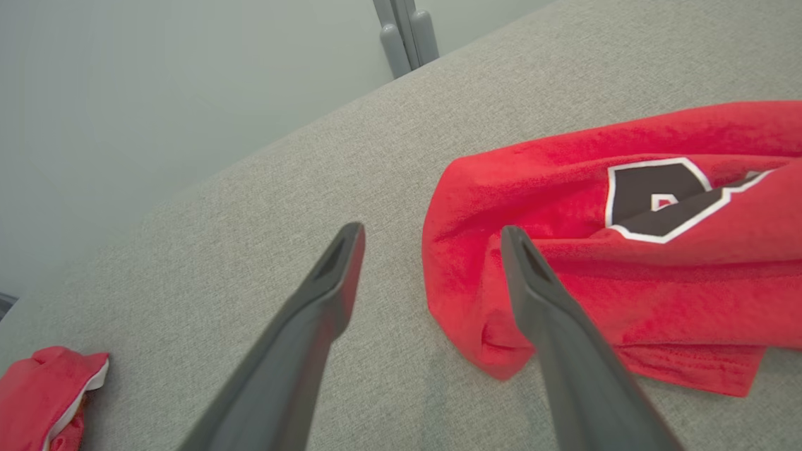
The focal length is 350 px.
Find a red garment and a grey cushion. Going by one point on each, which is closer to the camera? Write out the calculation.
Red garment: at (713, 275), depth: about 15.3 cm
Grey cushion: at (653, 44), depth: about 31.8 cm
Depths: 15.3 < 31.8
Answer: red garment
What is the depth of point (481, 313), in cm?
17.9
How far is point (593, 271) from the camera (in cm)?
16.7
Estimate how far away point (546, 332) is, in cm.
7.4
